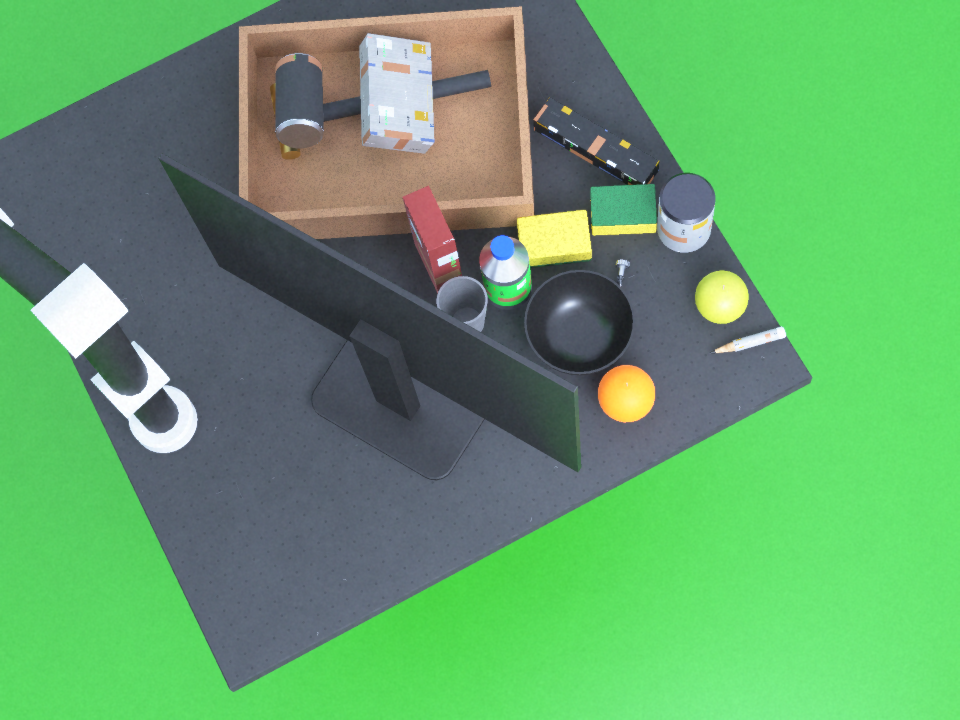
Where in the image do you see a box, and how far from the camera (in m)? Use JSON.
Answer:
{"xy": [595, 144], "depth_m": 2.470}

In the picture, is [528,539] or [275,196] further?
[528,539]

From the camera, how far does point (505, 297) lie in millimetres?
2394

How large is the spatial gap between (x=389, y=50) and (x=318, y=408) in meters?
0.518

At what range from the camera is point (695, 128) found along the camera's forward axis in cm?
332.2

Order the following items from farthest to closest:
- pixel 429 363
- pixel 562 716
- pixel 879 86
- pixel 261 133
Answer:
pixel 879 86 > pixel 562 716 > pixel 261 133 > pixel 429 363

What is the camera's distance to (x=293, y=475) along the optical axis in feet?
7.830

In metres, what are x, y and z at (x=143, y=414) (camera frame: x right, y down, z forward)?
(-0.433, 0.070, 2.296)

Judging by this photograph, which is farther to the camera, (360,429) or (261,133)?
(261,133)

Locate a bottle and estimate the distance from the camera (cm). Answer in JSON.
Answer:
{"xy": [506, 272], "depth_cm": 233.0}

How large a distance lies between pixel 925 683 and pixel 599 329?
39.17 inches

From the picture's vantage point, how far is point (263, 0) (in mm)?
3467

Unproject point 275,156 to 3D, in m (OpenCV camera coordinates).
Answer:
(-0.290, -0.289, 2.532)

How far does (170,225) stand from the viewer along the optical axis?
251.3 cm

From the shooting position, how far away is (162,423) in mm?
2348

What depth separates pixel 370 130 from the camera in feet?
8.051

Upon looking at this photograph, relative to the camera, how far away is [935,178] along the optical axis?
3.260 metres

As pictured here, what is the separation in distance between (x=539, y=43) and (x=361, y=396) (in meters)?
0.583

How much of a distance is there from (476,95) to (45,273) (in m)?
0.861
